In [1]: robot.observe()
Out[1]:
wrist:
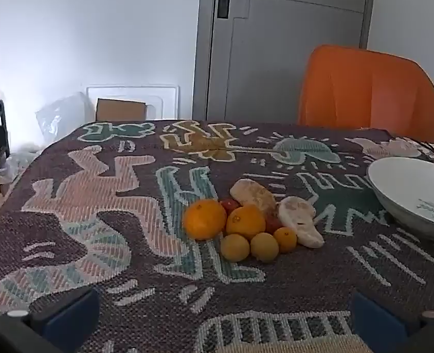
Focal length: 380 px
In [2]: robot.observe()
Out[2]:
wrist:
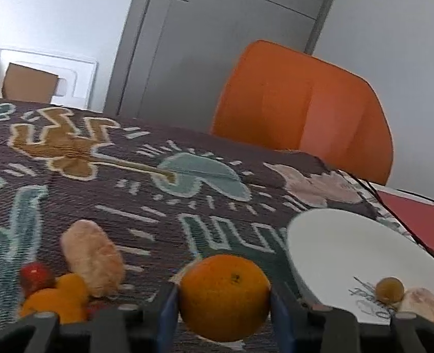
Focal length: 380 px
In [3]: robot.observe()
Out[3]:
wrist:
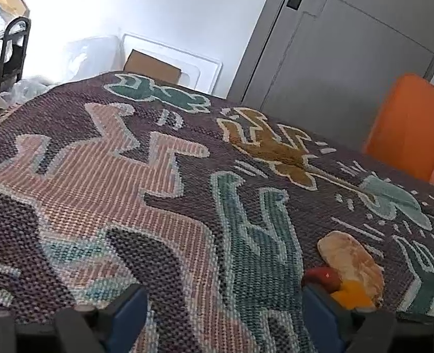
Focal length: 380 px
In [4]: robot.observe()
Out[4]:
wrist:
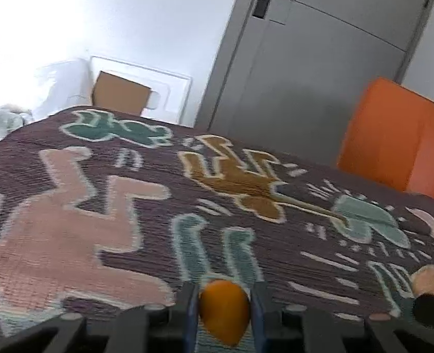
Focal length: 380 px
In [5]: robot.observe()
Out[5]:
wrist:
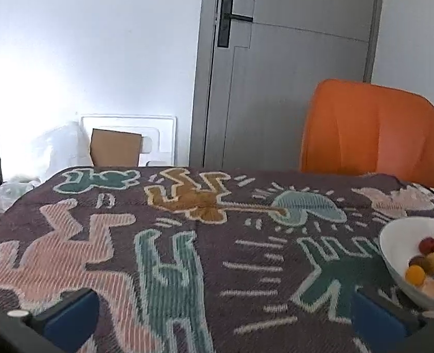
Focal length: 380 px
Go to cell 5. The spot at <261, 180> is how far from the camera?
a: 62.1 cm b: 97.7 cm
a
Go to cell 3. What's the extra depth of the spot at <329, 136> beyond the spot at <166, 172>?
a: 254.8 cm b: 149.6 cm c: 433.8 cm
b
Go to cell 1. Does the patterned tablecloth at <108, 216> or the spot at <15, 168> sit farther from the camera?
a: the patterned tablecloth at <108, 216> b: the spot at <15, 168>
b
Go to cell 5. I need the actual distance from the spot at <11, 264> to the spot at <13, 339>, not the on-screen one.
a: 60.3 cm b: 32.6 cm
b
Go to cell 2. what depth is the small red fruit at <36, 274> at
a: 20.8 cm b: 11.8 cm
a
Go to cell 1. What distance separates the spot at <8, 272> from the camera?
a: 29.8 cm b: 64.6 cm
a
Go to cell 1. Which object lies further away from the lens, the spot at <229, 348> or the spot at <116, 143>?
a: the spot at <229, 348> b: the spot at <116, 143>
b
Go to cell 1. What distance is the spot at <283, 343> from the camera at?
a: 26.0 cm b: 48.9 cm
a
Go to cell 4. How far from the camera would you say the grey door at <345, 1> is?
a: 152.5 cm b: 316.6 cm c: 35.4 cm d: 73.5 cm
a
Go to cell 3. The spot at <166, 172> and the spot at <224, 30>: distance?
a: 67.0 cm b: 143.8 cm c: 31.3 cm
b
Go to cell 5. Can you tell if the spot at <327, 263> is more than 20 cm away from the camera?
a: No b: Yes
b
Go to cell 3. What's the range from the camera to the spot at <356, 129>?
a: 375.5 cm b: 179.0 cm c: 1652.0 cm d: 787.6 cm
b
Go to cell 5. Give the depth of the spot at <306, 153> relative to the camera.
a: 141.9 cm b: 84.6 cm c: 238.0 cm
b
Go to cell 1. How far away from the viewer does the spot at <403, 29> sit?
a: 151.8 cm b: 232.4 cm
a
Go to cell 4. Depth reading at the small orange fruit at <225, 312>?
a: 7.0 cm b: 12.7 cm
b
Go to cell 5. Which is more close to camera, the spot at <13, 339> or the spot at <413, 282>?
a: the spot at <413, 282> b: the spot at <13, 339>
b
